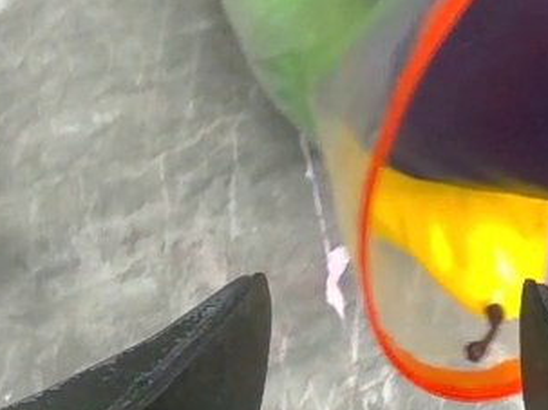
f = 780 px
How far is point column 523, row 147 from me, looking through this camera?
[1] 158 mm [2] 287 mm
Answer: [1]
Please report the distance between the lens and point column 80, row 324.
[1] 913 mm [2] 312 mm [3] 638 mm [4] 446 mm
Answer: [2]
When you look at this picture and think about how far things are from the camera, which would you say is nearer, point column 476, row 246 or point column 212, row 255?
[1] point column 212, row 255 [2] point column 476, row 246
Answer: [2]
what is distance of point column 302, row 257 to the camera
[1] 203 mm [2] 355 mm
Answer: [2]
How far is point column 167, row 203 from where the picture was taken?
[1] 675 mm [2] 1380 mm [3] 2822 mm [4] 330 mm
Answer: [4]
